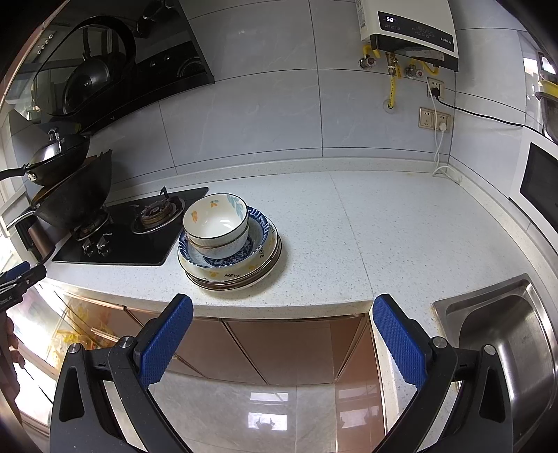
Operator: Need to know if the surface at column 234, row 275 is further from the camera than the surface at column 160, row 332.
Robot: Yep.
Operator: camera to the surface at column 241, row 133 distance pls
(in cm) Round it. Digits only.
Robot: 68
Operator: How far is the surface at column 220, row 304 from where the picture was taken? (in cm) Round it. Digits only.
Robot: 34
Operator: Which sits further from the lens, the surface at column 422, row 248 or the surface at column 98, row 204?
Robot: surface at column 98, row 204
